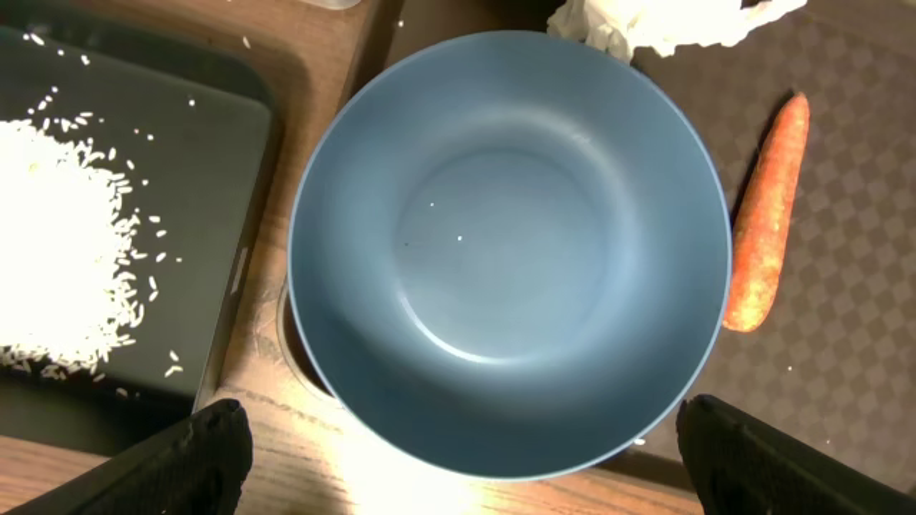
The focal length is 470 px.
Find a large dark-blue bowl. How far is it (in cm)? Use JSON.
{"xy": [510, 242], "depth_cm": 25.2}
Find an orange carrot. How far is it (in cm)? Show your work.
Position in the image: (765, 215)
Edge pixels: (742, 331), (785, 104)
Size in pixels = √((785 − 742)² + (331 − 104)²) = 231 px
Physical size ≈ 12.8 cm
Distance = focal length × physical size / size in pixels = 470 × 12.8 / 231 = 26.0 cm
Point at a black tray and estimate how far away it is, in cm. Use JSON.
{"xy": [205, 163], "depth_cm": 23.6}
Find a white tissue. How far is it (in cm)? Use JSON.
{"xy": [621, 26], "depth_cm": 23.5}
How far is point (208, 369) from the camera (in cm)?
23.3
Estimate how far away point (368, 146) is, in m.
0.216
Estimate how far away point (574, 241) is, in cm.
25.5
